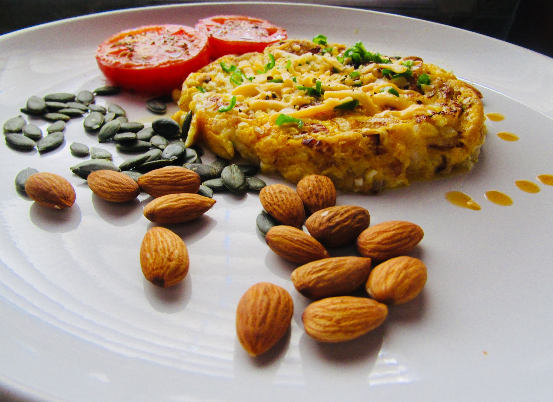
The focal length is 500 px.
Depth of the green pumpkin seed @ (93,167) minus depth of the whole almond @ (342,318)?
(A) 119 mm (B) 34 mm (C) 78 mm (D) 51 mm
D
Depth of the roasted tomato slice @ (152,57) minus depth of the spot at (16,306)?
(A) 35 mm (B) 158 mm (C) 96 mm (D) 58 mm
C
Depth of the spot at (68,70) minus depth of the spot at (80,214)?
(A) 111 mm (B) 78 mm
B
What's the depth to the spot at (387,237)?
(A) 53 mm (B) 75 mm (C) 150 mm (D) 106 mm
C
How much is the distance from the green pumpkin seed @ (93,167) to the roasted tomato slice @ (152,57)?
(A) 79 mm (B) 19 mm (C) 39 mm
A
